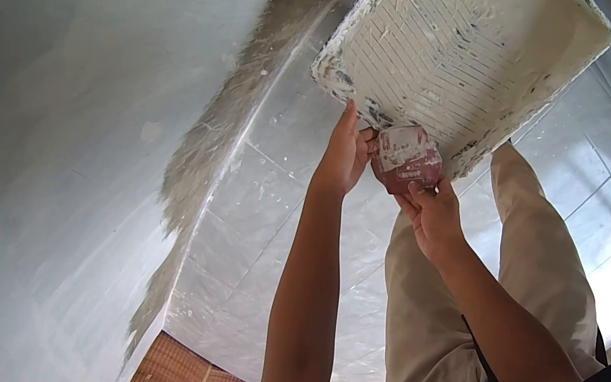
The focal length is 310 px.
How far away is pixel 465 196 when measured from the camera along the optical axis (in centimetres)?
93.4

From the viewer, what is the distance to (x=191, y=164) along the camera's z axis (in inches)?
29.29

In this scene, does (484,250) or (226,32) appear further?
(484,250)

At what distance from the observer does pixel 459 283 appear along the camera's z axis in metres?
0.334

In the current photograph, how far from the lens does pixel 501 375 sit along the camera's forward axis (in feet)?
0.845

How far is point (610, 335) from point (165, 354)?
3.286 metres

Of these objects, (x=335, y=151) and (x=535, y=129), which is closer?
(x=335, y=151)

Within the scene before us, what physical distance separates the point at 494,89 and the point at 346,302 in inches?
47.63

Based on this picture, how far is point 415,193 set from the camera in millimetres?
413

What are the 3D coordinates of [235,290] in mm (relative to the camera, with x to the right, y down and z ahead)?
(-382, 510, 1544)

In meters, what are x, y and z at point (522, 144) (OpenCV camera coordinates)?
(0.672, -0.150, 0.791)

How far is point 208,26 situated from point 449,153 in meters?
0.403

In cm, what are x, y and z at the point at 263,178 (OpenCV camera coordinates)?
(-15.6, -4.7, 114.7)

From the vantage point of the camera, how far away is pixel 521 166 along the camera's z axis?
2.021 feet

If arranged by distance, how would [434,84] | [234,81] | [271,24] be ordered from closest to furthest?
[434,84] → [271,24] → [234,81]

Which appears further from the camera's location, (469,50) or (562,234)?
(562,234)

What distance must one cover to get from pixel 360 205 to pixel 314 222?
2.441 feet

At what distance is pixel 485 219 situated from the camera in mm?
945

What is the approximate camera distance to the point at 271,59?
0.729 m

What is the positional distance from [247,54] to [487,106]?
18.08 inches

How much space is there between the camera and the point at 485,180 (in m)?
0.900

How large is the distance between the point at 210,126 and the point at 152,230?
32.4 centimetres

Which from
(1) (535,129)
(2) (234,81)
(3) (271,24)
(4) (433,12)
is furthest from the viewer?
(1) (535,129)
